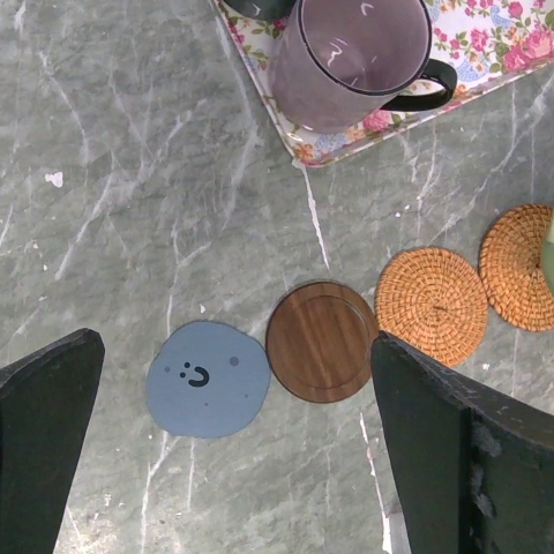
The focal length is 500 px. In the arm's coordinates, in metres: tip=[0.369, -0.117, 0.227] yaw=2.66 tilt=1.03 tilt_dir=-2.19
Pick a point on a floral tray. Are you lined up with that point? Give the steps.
Floral tray: pixel (504, 35)
Where the gripper would land, going straight down: (175, 339)
Error right in the image ≈ 0.274 m
Error up in the image ≈ 0.268 m
Image right, in the arm's axes = (cos(yaw), sin(yaw)) = (cos(2.66), sin(2.66)) = (-0.886, 0.463)
Image up, in the arm's axes = (-sin(yaw), cos(yaw)) = (-0.463, -0.886)
Move = error right × image right + error up × image up = 0.274 × (-0.886, 0.463) + 0.268 × (-0.463, -0.886) = (-0.367, -0.111) m
Goal = tip + move = (0.369, -0.117) + (-0.367, -0.111) = (0.002, -0.228) m
Distance to move = √((-0.367)² + (-0.111)²) = 0.383 m
Lined up (within 0.02 m)? 0.383 ≥ 0.02, so no
